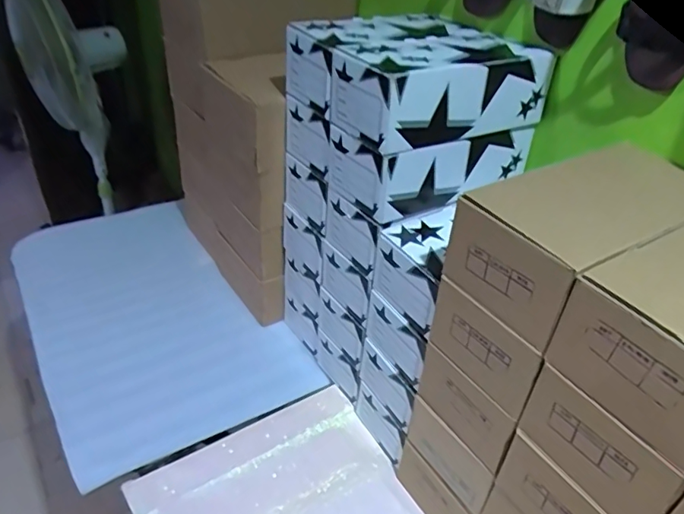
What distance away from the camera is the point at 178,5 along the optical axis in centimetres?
80.9

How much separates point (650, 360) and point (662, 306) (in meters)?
0.043

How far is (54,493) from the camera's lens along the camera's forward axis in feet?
5.055

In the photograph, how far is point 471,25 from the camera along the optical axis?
2.598 feet

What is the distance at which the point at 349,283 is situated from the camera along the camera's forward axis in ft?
2.566

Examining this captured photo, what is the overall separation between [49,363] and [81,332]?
3.76 inches

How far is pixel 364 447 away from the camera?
0.832 meters

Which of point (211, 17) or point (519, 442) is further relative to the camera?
point (211, 17)

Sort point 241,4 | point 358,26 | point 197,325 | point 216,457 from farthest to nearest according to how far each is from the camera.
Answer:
point 197,325
point 241,4
point 216,457
point 358,26

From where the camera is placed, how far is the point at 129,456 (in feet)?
2.633

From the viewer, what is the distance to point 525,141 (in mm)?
742

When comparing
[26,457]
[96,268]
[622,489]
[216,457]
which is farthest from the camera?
[26,457]

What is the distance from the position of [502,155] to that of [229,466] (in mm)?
608

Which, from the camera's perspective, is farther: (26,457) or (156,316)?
(26,457)

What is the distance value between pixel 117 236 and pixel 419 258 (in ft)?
2.980

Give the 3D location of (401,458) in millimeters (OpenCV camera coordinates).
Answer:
(90, 303, 789)

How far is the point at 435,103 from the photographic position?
0.602 meters

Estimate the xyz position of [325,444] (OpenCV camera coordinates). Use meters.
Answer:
(-0.026, 0.298, 0.835)

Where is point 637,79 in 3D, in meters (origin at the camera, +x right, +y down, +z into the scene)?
(0.334, -0.201, 0.593)

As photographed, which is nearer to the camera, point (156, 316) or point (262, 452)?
point (262, 452)

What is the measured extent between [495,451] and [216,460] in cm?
43.8

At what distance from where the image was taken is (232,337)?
1045 mm

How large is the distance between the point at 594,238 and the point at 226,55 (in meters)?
0.739
